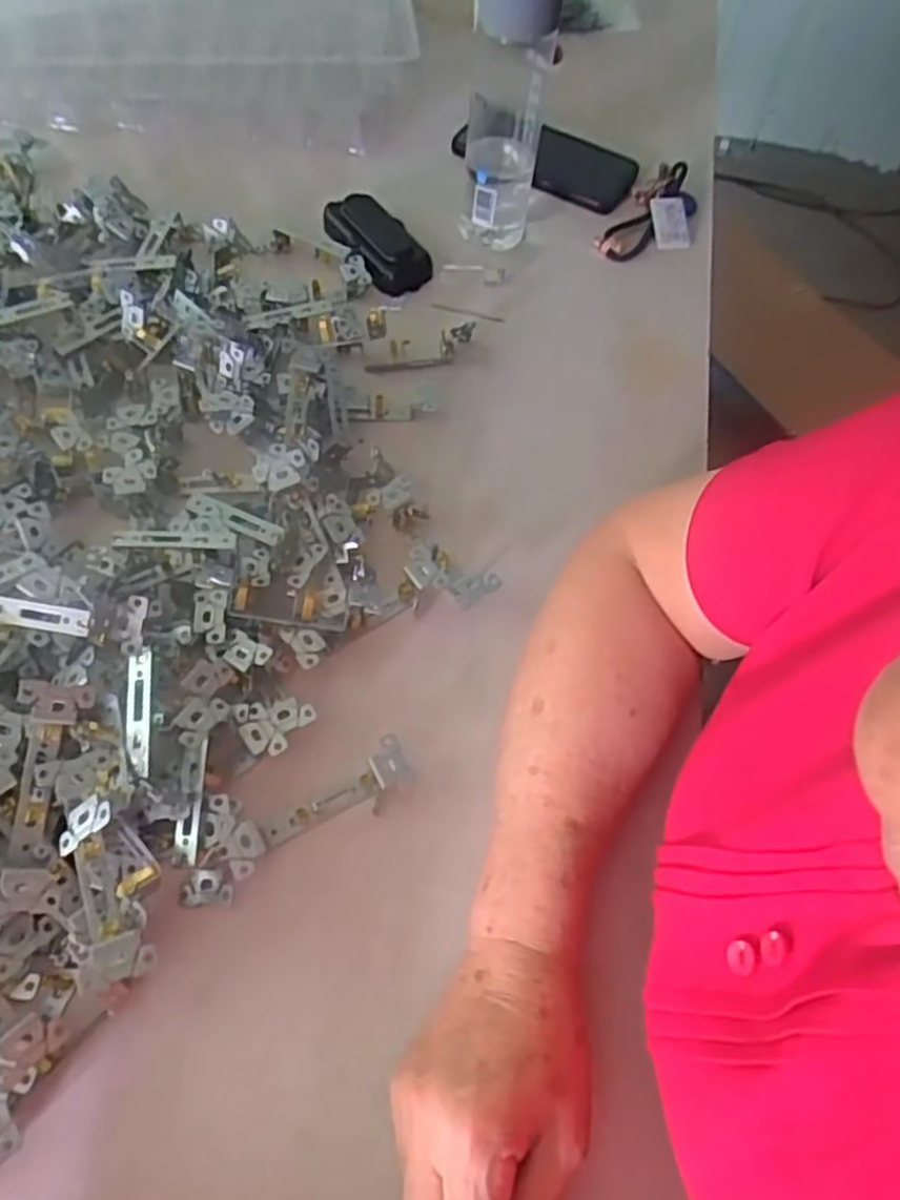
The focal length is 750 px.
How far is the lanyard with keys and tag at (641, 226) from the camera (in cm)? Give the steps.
Opposite edges: (687, 164), (610, 261)
True size ≈ 10.9 cm
Size in the image = √((687 - 610)² + (261 - 164)²) = 124 px
Depth = focal length · true size / size in the image = 750 · 10.9 / 124 = 65.9 cm
